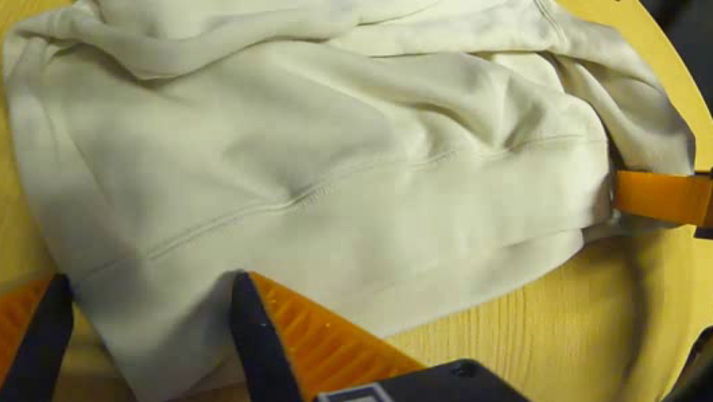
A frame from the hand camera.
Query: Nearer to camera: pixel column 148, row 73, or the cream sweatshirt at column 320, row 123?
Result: pixel column 148, row 73
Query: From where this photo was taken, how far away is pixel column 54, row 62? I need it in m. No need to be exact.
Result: 0.14 metres
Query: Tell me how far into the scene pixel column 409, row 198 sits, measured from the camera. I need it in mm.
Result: 188 millimetres
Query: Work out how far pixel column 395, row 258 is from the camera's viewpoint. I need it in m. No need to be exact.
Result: 0.17 metres
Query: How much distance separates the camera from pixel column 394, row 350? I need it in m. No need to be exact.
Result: 0.11 metres
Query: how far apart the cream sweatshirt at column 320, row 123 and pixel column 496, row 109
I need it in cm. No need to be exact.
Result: 9 centimetres
